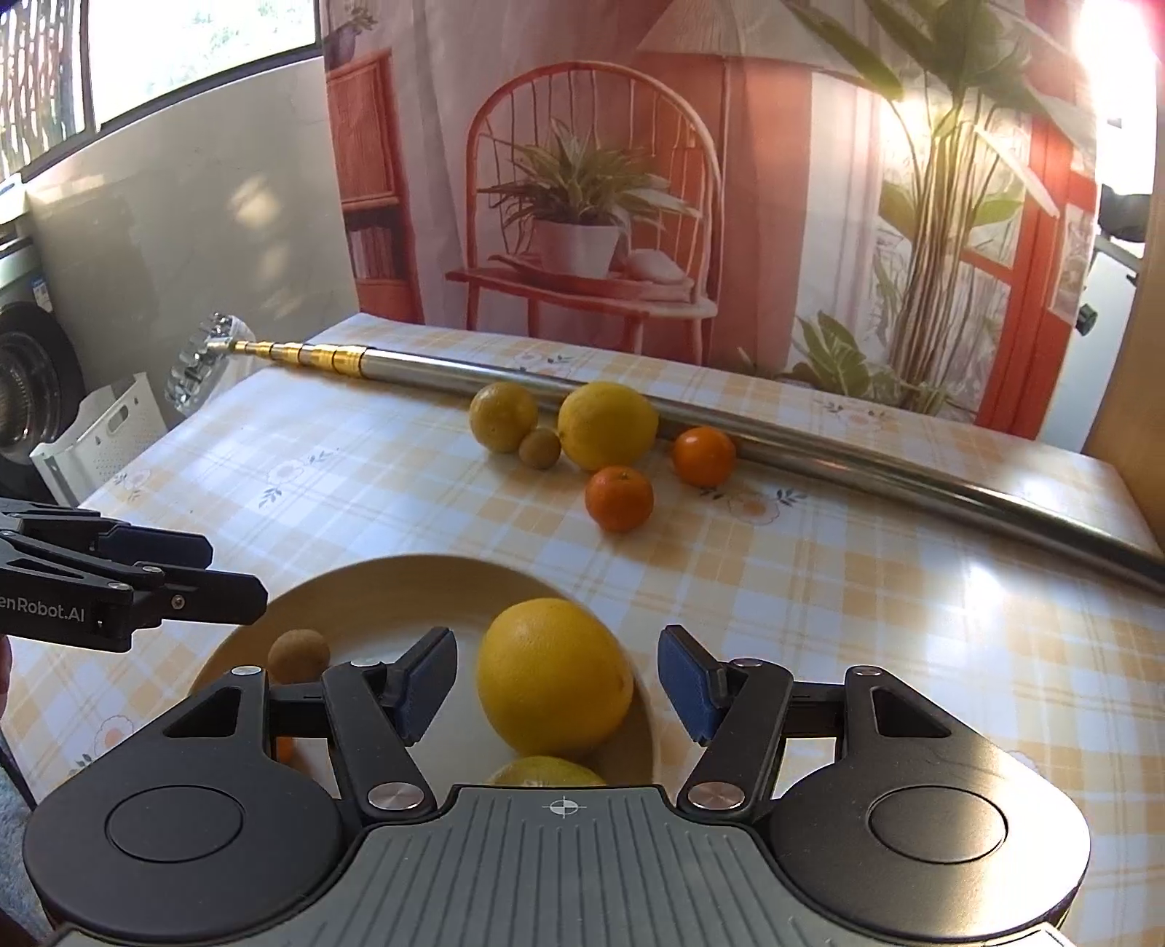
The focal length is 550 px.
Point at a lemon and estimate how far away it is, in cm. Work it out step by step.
Position in the image: (609, 422)
Edges: (558, 431), (657, 417)
Span in the image = sqrt((657 - 558)**2 + (431 - 417)**2) = 100 px
Real span ~ 6.1 cm
Distance = focal length * real span / span in the image = 550 * 6.1 / 100 = 33.5 cm
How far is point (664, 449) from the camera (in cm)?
36.5
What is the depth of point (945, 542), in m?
0.28
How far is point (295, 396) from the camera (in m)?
0.46
